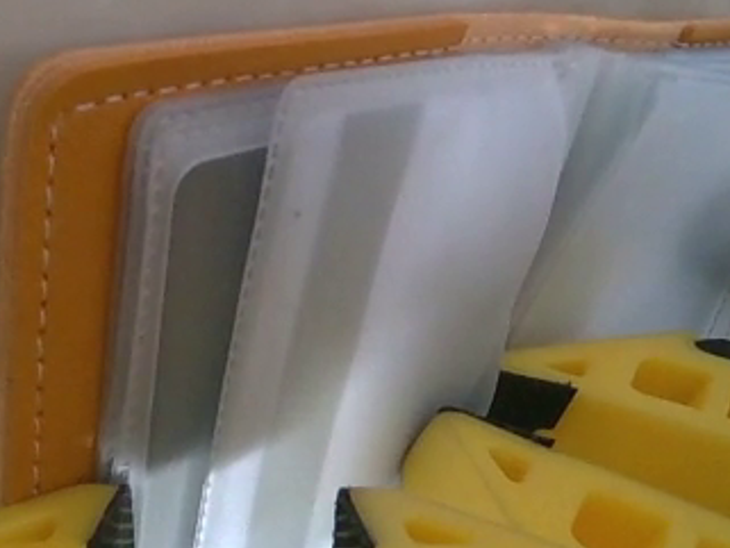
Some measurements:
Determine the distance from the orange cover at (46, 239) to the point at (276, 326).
29 millimeters.
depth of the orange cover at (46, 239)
73 millimeters.
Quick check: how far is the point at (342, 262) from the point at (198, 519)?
33 millimeters.
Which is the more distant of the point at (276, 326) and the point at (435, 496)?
The point at (435, 496).
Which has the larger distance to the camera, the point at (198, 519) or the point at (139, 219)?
The point at (198, 519).
